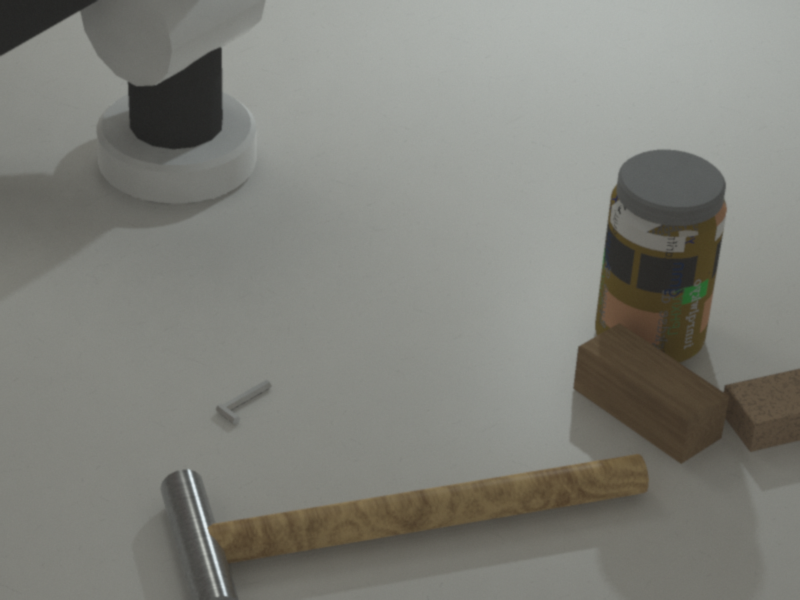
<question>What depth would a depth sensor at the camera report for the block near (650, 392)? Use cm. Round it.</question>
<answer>Maybe 135 centimeters.</answer>
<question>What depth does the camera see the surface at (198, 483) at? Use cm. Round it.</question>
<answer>I'd say 129 centimeters.</answer>
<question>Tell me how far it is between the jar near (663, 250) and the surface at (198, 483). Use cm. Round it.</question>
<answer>About 34 centimeters.</answer>
